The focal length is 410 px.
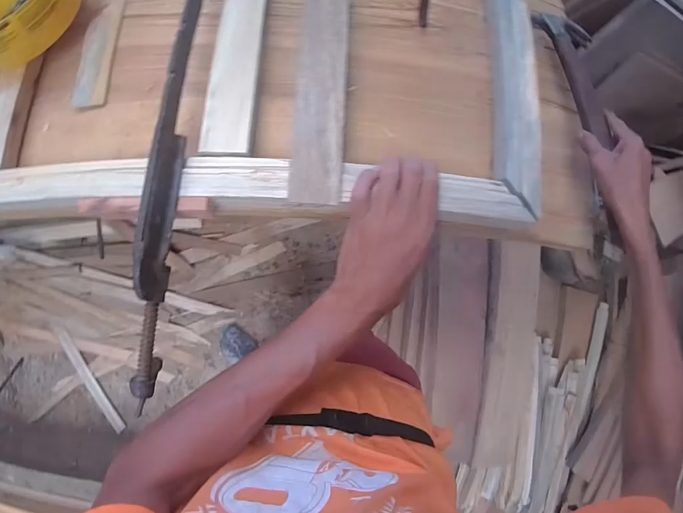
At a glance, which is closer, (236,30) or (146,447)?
(146,447)

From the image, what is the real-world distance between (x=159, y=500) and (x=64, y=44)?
52.8 centimetres

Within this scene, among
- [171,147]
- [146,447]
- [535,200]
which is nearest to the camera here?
[146,447]

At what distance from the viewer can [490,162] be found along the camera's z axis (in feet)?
1.434

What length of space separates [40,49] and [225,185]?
1.009 feet

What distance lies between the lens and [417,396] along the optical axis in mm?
498

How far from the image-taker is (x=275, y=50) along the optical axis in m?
0.418

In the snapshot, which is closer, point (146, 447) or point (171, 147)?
point (146, 447)

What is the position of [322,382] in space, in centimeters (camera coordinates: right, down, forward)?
(-2.1, 14.6, 46.3)

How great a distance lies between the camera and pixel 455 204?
37.7cm

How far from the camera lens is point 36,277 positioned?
1.341 metres

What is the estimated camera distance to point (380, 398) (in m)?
0.458

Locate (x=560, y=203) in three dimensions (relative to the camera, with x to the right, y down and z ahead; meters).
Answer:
(0.300, -0.079, 0.501)

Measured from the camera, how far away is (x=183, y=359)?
4.673 feet

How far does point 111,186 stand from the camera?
346 mm

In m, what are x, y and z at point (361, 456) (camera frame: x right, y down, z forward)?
(0.023, 0.190, 0.360)

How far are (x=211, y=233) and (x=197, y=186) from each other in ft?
3.728

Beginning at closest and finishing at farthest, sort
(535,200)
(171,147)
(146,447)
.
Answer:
1. (146,447)
2. (171,147)
3. (535,200)

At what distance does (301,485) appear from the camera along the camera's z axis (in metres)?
0.302

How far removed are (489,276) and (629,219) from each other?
3.014ft

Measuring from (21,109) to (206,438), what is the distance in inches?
17.15

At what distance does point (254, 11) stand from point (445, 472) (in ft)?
1.769
